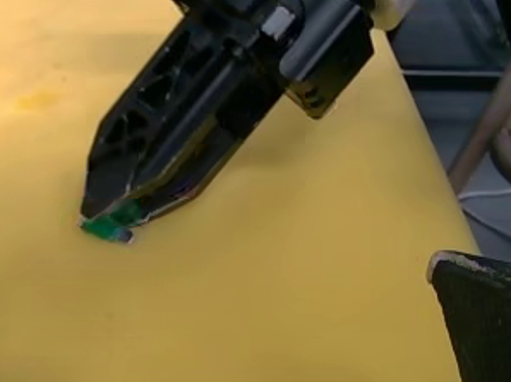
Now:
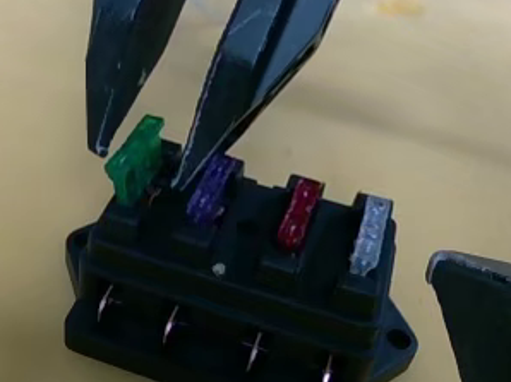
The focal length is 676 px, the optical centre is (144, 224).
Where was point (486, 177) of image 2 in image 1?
[89, 250]
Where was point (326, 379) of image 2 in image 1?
out of view
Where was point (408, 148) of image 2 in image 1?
[24, 240]
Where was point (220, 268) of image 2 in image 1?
out of view
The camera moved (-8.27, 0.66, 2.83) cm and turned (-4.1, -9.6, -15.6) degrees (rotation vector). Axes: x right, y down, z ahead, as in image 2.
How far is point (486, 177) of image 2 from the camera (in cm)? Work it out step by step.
In image 1: (89, 250)
Lens distortion: small
Without the rotation = (89, 250) rotated by (4.1, 9.6, 15.6) degrees = (203, 202)
Parallax in x = 203 − 486 = -283 px
Pixels from centre = 203 − 144 = 59 px
Depth = (focal length × move right − pixels from centre × move ahead) / parallax = (676 × (-8.27) − 59 × 2.83) / (-283) = (-5590.52 − 166.97) / (-283) = -5757.49 / (-283) = 20.3 cm
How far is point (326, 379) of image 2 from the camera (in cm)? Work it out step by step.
In image 1: out of view, so can't triangulate
Depth ≈ 13.5 cm
